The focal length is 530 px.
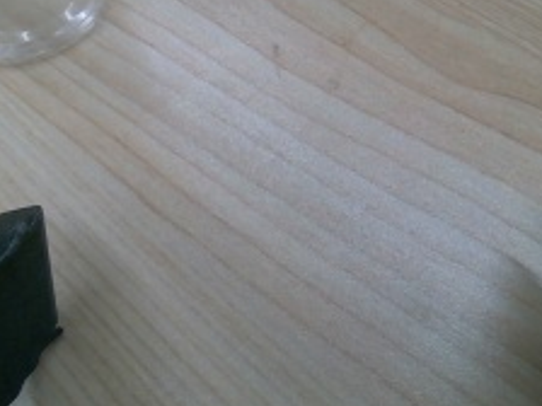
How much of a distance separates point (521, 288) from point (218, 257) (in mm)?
57

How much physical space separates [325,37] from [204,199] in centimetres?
5.1

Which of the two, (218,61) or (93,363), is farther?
(218,61)

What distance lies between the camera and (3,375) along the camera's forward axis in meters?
0.068

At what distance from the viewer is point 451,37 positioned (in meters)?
0.125

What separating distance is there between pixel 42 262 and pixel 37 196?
3.4 cm

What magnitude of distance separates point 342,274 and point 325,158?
25 mm

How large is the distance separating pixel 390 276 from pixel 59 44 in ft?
0.302

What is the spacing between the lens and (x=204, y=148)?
11.1cm

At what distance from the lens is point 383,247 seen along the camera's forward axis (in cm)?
10.2

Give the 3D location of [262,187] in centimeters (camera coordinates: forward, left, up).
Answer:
(10.7, 0.2, 0.3)

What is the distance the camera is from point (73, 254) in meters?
0.101

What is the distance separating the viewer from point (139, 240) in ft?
0.335

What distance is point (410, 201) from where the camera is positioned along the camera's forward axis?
0.349 ft

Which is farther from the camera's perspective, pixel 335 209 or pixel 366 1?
pixel 366 1

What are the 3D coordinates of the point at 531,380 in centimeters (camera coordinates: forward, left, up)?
(9.2, -4.5, -3.1)

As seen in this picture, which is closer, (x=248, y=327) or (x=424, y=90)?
(x=248, y=327)

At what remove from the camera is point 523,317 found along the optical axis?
3.82 inches

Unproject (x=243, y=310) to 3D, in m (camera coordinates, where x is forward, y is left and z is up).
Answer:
(0.097, 0.005, -0.020)

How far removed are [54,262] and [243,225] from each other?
0.037 metres

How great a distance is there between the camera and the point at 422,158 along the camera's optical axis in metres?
0.111
